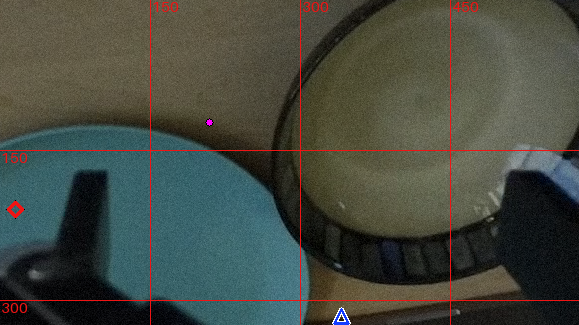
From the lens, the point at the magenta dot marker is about four hundred twenty-four millimetres away.
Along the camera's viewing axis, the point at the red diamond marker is four hundred twenty-three millimetres out.
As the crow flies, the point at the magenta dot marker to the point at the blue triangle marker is two hundred one millimetres.
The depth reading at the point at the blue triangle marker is five hundred forty-nine millimetres.
